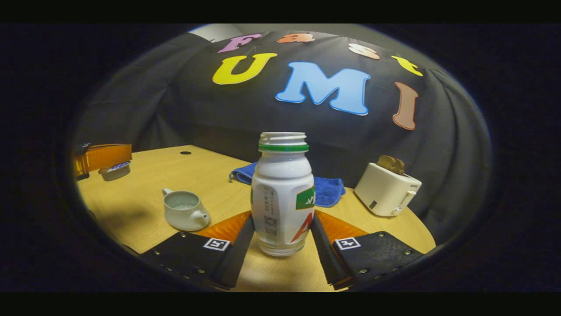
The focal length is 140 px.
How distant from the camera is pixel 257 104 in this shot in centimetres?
51.9

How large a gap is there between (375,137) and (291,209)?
1.662ft

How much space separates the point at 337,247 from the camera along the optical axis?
0.234ft

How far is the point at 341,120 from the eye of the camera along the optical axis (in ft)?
1.483

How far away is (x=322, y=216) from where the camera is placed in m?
0.126

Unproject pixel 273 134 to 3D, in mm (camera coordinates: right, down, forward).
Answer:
(-3, -30, 101)

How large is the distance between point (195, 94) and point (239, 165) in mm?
555

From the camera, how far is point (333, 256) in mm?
67

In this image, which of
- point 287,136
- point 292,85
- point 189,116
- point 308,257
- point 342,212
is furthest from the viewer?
point 189,116

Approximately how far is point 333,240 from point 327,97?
0.524m

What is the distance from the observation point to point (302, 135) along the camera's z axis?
10.5cm

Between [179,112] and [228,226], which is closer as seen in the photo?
[228,226]

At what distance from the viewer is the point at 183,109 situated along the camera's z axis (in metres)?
0.615

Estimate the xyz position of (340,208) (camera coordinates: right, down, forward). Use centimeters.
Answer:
(16.6, 11.1, 34.8)

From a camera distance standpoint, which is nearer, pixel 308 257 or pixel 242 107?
pixel 308 257

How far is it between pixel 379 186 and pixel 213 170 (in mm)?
522

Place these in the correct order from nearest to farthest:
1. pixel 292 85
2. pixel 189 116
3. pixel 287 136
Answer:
1. pixel 287 136
2. pixel 292 85
3. pixel 189 116

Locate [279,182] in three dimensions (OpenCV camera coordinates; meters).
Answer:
(0.001, 0.008, 0.101)

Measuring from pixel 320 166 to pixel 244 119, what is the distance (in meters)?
0.380

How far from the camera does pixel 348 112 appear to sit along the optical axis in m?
0.434

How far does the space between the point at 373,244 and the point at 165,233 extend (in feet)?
0.831

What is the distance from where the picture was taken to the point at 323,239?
89 mm

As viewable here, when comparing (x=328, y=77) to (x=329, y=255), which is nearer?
(x=329, y=255)
